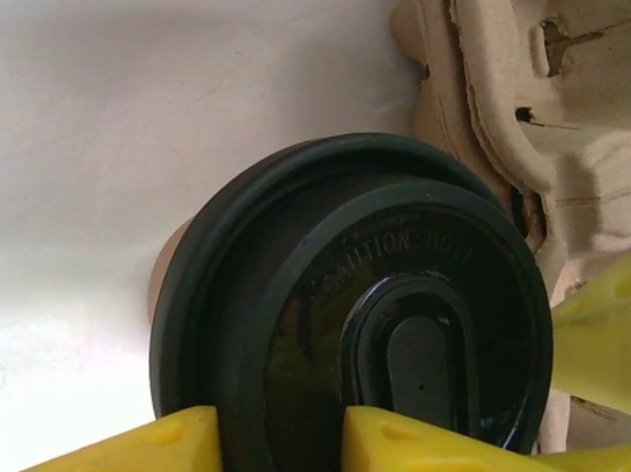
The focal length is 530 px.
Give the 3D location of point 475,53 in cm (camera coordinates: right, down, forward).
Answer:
(4.4, -5.1, 15.0)

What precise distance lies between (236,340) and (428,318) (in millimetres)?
37

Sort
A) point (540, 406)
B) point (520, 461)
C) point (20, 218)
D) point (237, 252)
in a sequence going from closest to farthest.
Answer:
point (520, 461) → point (237, 252) → point (540, 406) → point (20, 218)

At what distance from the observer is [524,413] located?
11.2cm

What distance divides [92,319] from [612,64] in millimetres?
210

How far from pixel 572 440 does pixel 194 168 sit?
0.555 feet

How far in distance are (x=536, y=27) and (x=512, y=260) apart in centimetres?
14.6

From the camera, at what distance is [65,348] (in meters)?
0.17

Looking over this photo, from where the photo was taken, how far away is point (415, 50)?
0.21 metres

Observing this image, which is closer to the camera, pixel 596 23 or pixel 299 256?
pixel 299 256

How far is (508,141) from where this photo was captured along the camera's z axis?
0.505 feet

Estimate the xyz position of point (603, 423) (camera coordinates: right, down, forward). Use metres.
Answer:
(0.107, 0.070, 0.206)

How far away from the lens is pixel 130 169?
0.17 m

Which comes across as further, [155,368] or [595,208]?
[595,208]

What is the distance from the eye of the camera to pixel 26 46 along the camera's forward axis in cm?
15.5

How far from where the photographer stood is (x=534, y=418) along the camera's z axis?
113 millimetres

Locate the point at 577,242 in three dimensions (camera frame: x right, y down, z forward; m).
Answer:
(0.084, 0.002, 0.178)

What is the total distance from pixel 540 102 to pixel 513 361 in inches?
5.69

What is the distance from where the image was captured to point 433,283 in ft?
0.33

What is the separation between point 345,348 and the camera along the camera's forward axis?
0.309 ft

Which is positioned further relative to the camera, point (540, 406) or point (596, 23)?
point (596, 23)

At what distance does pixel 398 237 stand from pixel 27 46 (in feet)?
0.43

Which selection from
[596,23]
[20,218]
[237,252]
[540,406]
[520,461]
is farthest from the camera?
[596,23]
